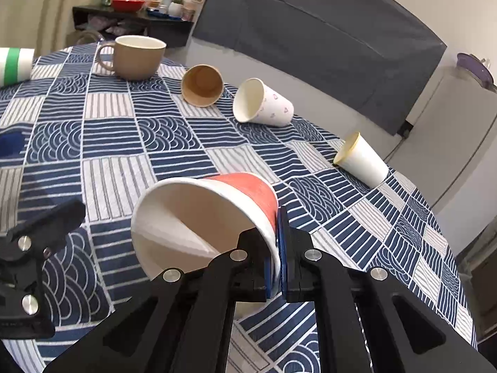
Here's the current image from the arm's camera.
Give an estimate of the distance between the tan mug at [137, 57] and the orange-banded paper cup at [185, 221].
30.3cm
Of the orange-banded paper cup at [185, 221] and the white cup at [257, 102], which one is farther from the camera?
The white cup
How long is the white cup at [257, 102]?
10.2cm
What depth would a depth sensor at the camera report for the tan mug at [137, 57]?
27.0cm
